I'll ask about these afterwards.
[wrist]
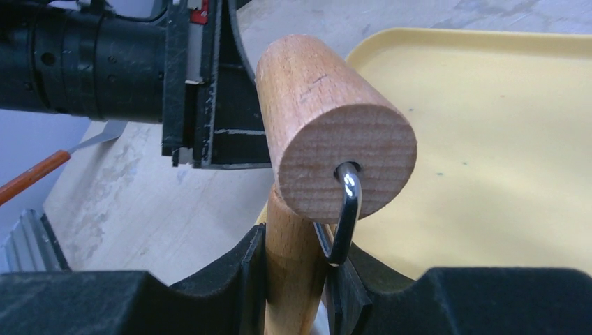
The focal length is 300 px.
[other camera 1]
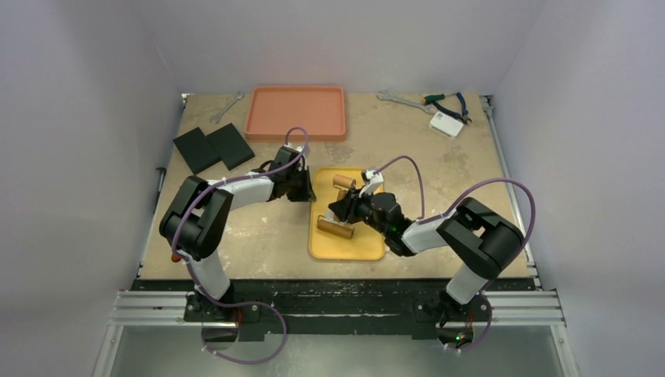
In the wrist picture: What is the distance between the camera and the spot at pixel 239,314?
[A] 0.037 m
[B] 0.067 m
[B] 0.067 m
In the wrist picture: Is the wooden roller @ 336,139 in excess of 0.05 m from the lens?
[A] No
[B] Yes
[B] Yes
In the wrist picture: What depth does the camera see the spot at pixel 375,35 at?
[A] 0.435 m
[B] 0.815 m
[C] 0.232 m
[C] 0.232 m
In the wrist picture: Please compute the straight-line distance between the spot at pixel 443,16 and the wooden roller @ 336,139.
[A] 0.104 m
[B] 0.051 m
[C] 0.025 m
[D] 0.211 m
[D] 0.211 m
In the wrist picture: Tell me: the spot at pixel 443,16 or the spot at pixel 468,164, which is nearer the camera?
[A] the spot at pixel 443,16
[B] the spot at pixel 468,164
[B] the spot at pixel 468,164
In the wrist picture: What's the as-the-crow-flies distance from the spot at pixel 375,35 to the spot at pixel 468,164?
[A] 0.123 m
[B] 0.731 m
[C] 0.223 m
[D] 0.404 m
[A] 0.123 m
